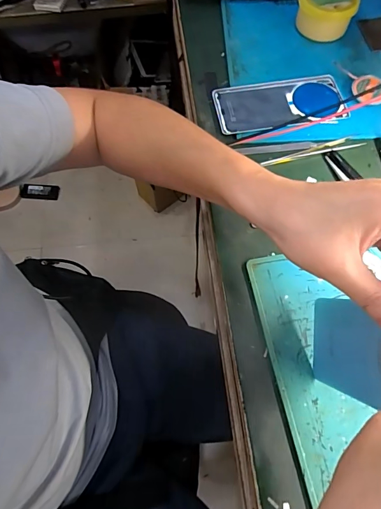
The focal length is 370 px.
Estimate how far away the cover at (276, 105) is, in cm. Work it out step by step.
Endpoints: (216, 114), (341, 98)
Physical span ≈ 16.1 cm
Span in the image = √((341 - 216)² + (114 - 98)²) = 126 px
Distance = focal length × physical span / span in the image = 370 × 16.1 / 126 = 47.3 cm
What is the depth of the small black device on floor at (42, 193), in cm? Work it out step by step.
Endpoints: (19, 190), (59, 193)
Physical span ≈ 14.1 cm
Span in the image = √((59 - 19)² + (193 - 190)²) = 40 px
Distance = focal length × physical span / span in the image = 370 × 14.1 / 40 = 130.4 cm
